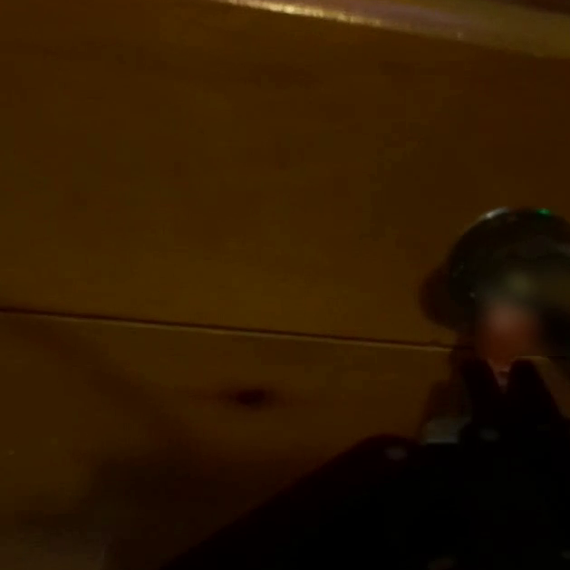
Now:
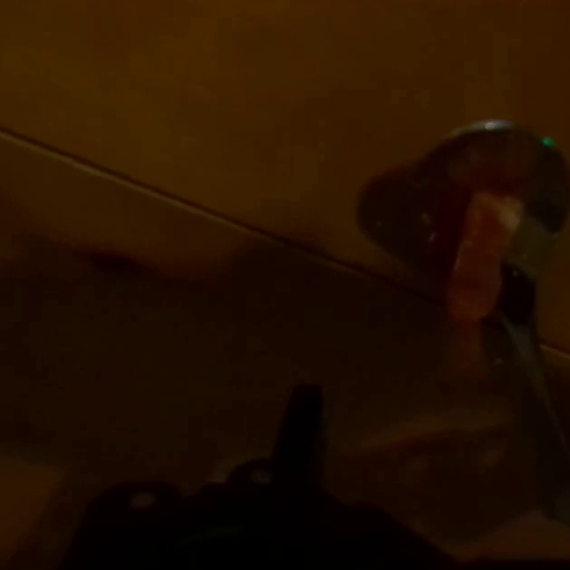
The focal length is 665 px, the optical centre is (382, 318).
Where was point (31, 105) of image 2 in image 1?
[168, 303]
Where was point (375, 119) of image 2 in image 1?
[409, 231]
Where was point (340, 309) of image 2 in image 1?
[434, 384]
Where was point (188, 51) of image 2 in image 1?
[262, 231]
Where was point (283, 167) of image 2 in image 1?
[353, 288]
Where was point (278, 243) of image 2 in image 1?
[368, 346]
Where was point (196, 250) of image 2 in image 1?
[308, 371]
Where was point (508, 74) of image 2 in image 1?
[497, 165]
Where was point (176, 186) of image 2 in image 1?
[280, 327]
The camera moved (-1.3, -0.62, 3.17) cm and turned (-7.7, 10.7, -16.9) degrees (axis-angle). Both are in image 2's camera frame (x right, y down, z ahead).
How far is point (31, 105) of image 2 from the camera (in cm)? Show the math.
Match in image 1: (168, 303)
Lens distortion: small
Without the rotation = (168, 303) rotated by (7.7, -10.7, 16.9) degrees = (46, 121)
Disparity in y = 121 - 105 = 16 px
Pixels from centre = 121 - 318 = -197 px
Depth = (focal length * move down - pixels from centre * move ahead) / disparity = (665 * (-0.62) - (-197) * 3.17) / 16 = (-412.3 - (-624.49)) / 16 = 212.19 / 16 = 13.3 cm
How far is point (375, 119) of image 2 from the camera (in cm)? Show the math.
Match in image 1: (409, 231)
Lens distortion: small
Without the rotation = (409, 231) rotated by (7.7, -10.7, 16.9) degrees = (323, 132)
Disparity in x = 323 - 375 = -52 px
Pixels from centre = 323 - 382 = -59 px
Depth = (focal length * move right - pixels from centre * move ahead) / disparity = (665 * (-1.3) - (-59) * 3.17) / (-52) = (-864.5 - (-187.03)) / (-52) = -677.47 / (-52) = 13.0 cm
